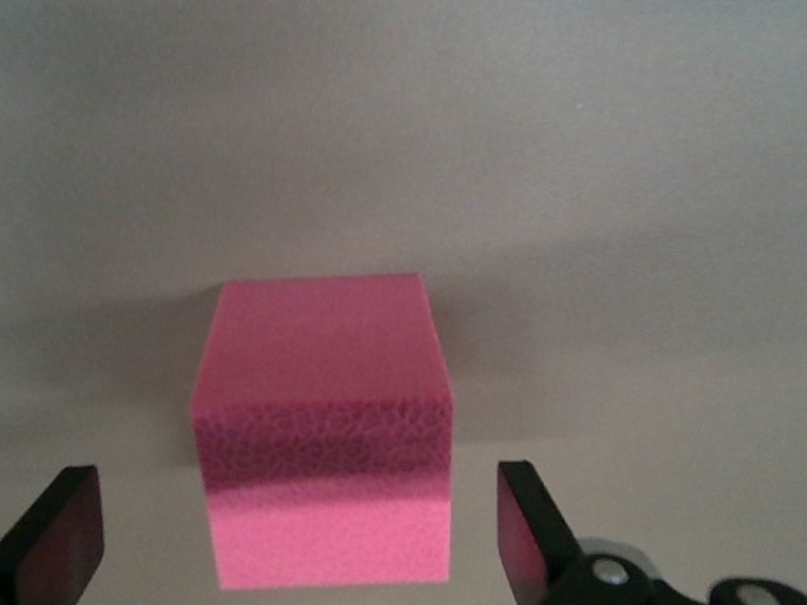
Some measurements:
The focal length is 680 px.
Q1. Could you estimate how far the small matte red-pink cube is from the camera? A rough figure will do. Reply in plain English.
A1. Judging by eye, the small matte red-pink cube is 150 millimetres from the camera.

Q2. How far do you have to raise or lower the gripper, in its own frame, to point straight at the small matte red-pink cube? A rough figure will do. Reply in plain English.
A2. In the eye-in-hand camera, the up/down gap between the gripper's aim and the small matte red-pink cube is 15 millimetres up.

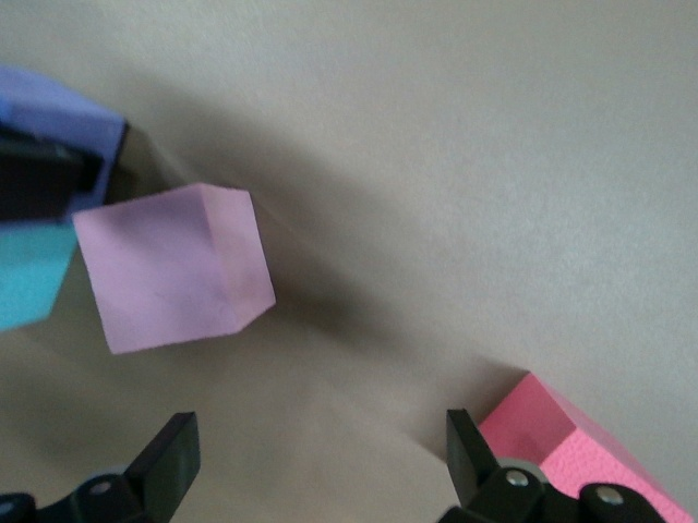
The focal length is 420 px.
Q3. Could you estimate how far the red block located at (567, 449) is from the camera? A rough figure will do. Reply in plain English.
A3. Judging by eye, the red block located at (567, 449) is 165 millimetres from the camera.

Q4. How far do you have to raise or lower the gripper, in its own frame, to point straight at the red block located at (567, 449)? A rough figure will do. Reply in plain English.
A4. In the eye-in-hand camera, the up/down gap between the gripper's aim and the red block located at (567, 449) is 14 millimetres down.

